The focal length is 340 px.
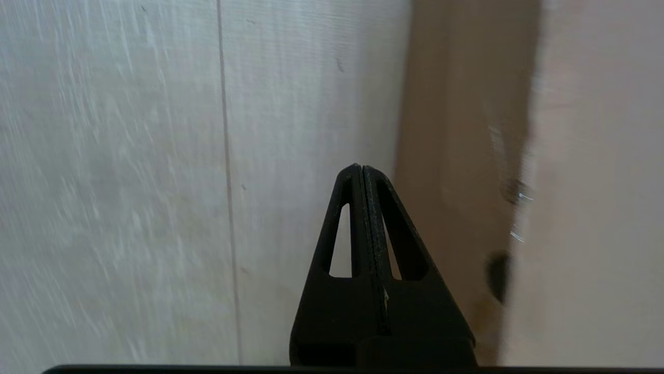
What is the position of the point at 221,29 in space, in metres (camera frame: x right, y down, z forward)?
(-0.082, -0.118, 0.247)

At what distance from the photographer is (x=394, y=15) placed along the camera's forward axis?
0.258 meters

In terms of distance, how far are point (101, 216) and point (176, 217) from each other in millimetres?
58

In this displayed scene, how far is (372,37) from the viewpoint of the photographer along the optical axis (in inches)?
10.25

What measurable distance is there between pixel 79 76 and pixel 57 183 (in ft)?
0.287

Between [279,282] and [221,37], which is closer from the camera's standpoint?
[221,37]

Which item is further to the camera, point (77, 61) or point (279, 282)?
point (279, 282)

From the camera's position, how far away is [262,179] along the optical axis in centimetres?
30.0

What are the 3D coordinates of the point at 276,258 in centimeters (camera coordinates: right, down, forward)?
(-5.6, 6.7, 33.7)

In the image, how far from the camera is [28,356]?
0.305m

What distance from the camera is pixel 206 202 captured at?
0.302 m

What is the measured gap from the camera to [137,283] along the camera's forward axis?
1.019 ft

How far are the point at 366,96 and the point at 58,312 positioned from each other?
331 mm

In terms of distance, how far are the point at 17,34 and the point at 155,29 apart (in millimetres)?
92

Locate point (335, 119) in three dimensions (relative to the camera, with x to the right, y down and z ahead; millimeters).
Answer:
(2, -59, 280)

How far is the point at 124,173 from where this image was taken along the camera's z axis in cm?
27.9

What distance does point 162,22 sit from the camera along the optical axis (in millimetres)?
244

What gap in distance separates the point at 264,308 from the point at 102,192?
0.185m

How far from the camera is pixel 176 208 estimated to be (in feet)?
0.977

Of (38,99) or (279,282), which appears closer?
(38,99)

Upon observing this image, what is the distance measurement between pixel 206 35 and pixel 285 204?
0.152 meters
